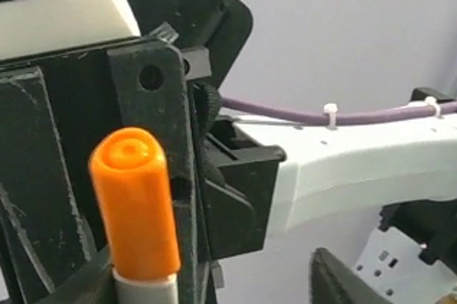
Edge to edge, the orange cap located at (x=127, y=164) spans 1.2 centimetres.
